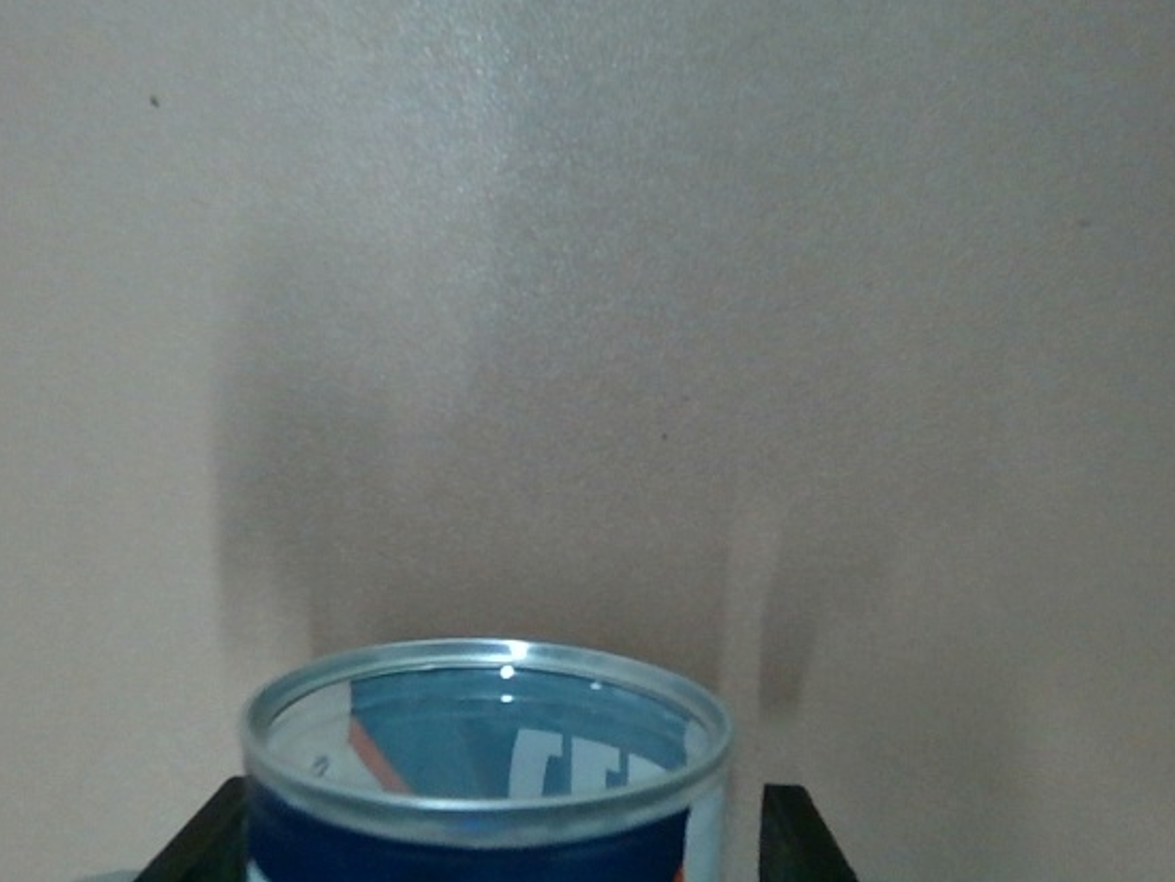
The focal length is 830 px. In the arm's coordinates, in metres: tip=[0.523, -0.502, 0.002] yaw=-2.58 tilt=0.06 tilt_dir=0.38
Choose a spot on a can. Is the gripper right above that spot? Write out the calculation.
Can: pixel (484, 814)
Where the gripper would land: (523, 810)
Offset right in the image ≈ 0.004 m
Offset up in the image ≈ 0.031 m
Image right, in the arm's axes = (cos(yaw), sin(yaw)) = (cos(-2.58), sin(-2.58)) = (-0.846, -0.533)
Image up, in the arm's axes = (-sin(yaw), cos(yaw)) = (0.533, -0.846)
Move = offset right × image right + offset up × image up = 0.004 × (-0.846, -0.533) + 0.031 × (0.533, -0.846) = (0.013, -0.028) m
Goal = tip + move = (0.523, -0.502) + (0.013, -0.028) = (0.536, -0.530) m
Distance to move = √(0.013² + (-0.028)²) = 0.031 m
Lined up (within 0.02 m)? 0.031 ≥ 0.02, so no
